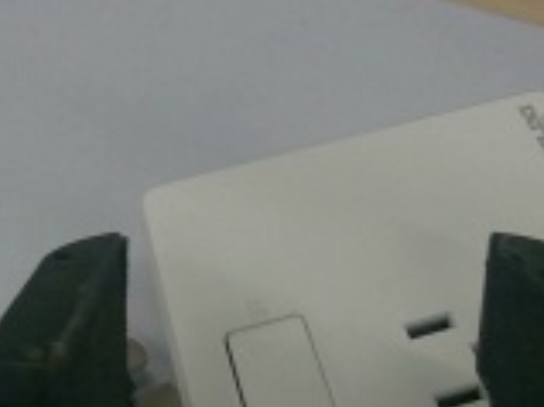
Compute the depth of the surface at column 179, row 18 in camera coordinates.
[a] 20 cm
[b] 9 cm

a

Is the surface at column 326, row 289 nearer to the point the photo was taken from than the surface at column 35, row 213?
[a] Yes
[b] No

a

distance the surface at column 419, row 323 and the surface at column 357, row 179
[a] 3 cm
[b] 2 cm

a

